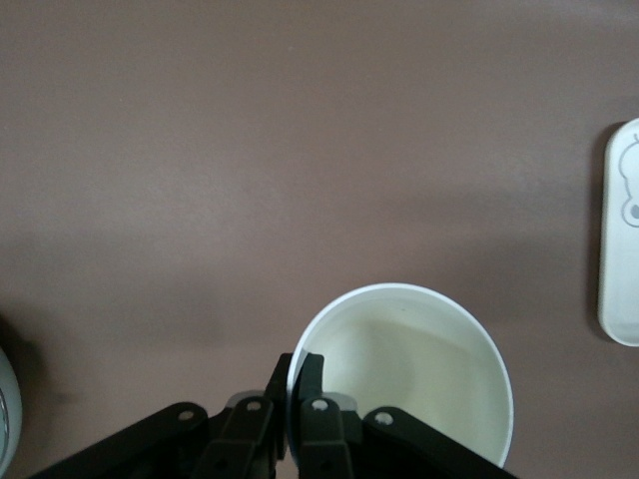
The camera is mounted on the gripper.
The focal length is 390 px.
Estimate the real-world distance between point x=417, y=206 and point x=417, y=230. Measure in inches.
0.9 inches.
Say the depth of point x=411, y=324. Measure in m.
0.184 meters.
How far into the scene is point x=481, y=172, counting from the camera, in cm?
37.8 centimeters.
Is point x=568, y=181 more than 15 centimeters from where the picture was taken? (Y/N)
Y.
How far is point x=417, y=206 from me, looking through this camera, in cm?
38.3 centimeters.
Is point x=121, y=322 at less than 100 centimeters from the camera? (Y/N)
Y.
